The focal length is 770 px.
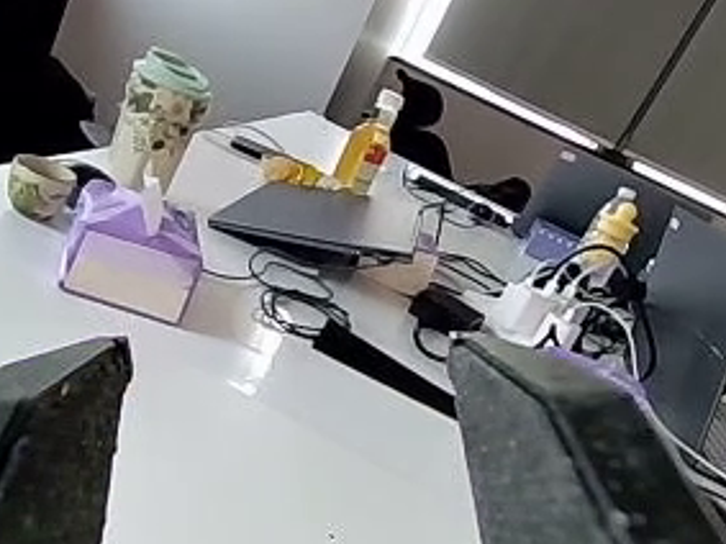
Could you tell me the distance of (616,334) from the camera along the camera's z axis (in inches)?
37.78

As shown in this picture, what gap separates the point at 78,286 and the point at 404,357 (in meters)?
0.33

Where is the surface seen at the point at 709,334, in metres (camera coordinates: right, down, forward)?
(0.375, 0.071, 0.906)

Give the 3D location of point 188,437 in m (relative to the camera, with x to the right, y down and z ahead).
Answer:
(-0.107, 0.102, 0.464)

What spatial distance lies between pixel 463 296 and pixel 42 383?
3.091 feet

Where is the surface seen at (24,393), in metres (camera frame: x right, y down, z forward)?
(-0.033, 0.012, 0.073)

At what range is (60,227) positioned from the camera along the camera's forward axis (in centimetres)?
65.4

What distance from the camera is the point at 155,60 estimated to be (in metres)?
0.77

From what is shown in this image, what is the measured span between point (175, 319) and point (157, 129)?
259 millimetres

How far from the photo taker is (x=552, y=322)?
3.034ft

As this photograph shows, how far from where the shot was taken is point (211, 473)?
1.453ft

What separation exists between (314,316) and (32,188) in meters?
0.28

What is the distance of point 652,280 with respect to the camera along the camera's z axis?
111.2 cm

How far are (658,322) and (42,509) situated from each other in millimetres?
1049

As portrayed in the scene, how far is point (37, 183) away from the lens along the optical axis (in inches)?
24.67

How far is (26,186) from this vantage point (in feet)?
2.05

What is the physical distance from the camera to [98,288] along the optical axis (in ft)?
1.85
